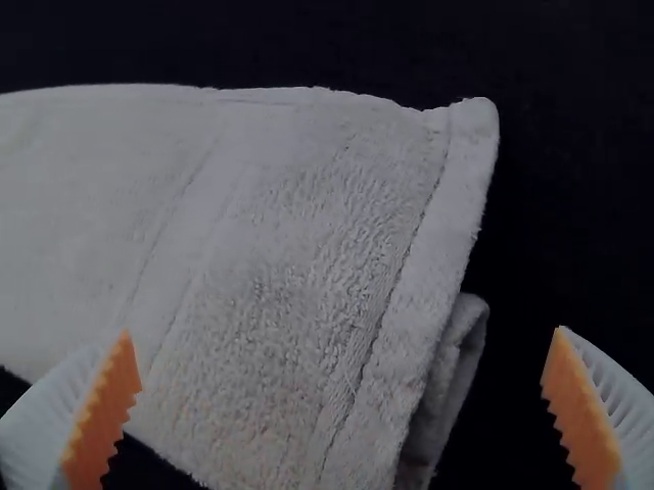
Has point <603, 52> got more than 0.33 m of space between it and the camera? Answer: No
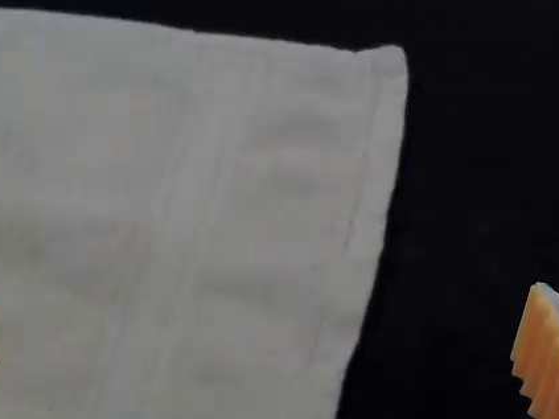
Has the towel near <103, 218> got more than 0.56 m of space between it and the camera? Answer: No
